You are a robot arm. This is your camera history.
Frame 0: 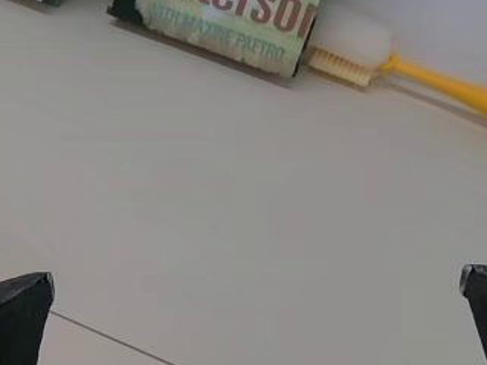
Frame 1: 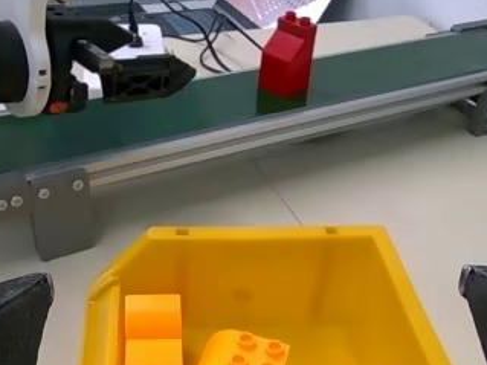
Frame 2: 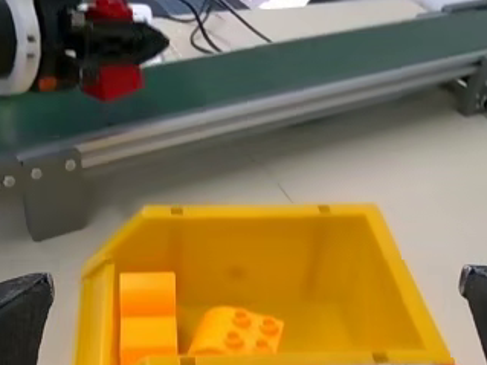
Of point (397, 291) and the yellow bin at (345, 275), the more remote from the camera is the yellow bin at (345, 275).
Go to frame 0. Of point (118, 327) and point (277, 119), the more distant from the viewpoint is point (277, 119).
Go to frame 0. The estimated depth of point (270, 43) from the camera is fifty-two centimetres.
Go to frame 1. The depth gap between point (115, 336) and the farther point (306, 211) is twenty centimetres.
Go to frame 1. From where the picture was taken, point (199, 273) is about thirty-five centimetres away.
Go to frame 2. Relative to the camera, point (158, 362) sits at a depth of twenty-four centimetres.
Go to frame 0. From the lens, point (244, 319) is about twenty-nine centimetres away.
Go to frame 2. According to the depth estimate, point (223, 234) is thirty-five centimetres from the camera.
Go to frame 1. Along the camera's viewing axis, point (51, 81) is thirty-seven centimetres out.
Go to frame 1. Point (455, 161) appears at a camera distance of sixty-one centimetres.
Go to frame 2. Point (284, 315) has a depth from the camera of thirty-eight centimetres.
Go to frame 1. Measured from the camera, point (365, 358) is thirty-five centimetres away.
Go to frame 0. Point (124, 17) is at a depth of fifty-three centimetres.
